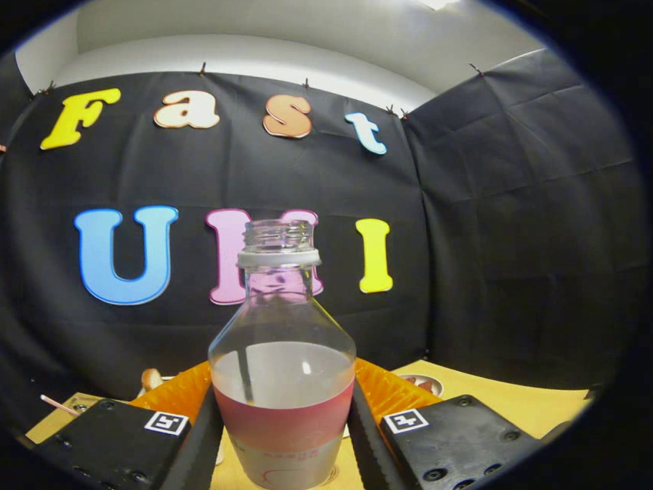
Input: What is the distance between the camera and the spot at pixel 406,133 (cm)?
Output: The depth is 123.3 centimetres.
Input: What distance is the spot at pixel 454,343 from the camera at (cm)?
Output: The depth is 96.7 centimetres.
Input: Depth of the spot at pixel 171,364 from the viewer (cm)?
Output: Roughly 48.8 centimetres from the viewpoint.
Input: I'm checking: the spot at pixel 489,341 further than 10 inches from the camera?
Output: Yes.
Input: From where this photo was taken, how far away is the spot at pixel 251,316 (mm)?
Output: About 89 millimetres from the camera.
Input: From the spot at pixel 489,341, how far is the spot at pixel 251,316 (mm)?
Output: Straight line: 1144 millimetres.
